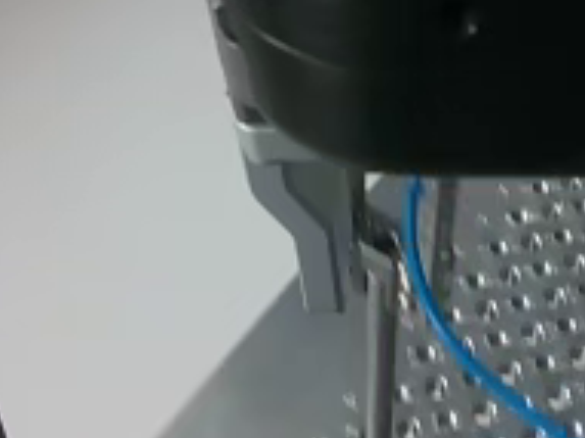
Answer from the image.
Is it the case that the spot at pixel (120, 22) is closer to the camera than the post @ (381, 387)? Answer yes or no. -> No
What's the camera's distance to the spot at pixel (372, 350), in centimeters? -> 25.0 cm
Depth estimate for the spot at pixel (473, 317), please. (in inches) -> 13.8 in
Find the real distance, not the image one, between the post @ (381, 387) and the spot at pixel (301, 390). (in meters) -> 0.077 m
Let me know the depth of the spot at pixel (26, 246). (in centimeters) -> 39.5 cm
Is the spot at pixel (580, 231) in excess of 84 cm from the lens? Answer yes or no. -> No
